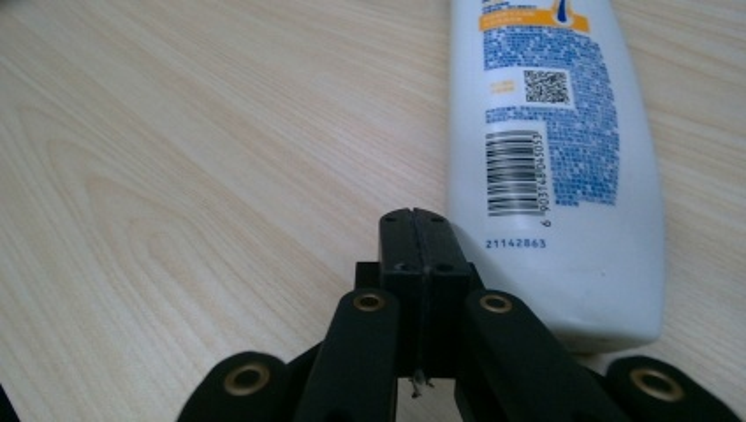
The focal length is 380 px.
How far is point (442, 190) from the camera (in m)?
0.14
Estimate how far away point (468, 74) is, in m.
0.13
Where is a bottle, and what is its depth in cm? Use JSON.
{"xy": [555, 199], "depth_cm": 10.6}
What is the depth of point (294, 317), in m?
0.13
